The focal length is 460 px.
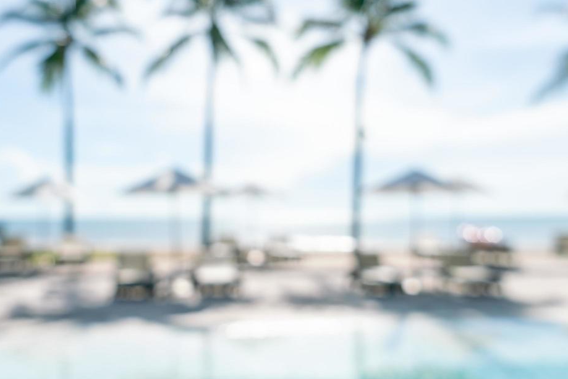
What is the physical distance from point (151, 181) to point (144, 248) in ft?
65.4

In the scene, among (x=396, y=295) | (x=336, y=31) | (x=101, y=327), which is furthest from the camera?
(x=336, y=31)

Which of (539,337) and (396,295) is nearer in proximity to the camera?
(539,337)

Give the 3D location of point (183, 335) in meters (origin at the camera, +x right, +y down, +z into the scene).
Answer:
(-1.71, 2.44, 7.64)

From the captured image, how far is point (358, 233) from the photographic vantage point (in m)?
16.8

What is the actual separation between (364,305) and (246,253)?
612cm

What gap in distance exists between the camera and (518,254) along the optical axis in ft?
68.8

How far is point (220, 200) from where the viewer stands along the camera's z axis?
64.4 feet

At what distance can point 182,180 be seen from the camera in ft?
41.1

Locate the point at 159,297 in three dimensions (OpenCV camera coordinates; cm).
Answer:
(-284, 245, 1024)

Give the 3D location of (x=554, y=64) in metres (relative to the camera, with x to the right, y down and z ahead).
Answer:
(11.10, -5.23, 20.60)

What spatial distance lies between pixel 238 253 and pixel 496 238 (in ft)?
33.7

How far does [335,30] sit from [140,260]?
11.3 meters

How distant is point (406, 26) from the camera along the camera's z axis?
55.6ft

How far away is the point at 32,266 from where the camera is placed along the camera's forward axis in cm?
1456

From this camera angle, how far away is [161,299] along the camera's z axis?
1014 centimetres

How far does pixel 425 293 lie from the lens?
11796 millimetres

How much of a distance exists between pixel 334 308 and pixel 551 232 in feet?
199

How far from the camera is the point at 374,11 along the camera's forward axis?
16373 mm

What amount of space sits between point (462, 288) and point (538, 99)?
1236 centimetres

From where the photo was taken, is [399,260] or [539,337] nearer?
[539,337]

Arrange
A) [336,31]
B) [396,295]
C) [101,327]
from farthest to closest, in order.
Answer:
[336,31] → [396,295] → [101,327]

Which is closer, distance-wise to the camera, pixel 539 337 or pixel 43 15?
pixel 539 337
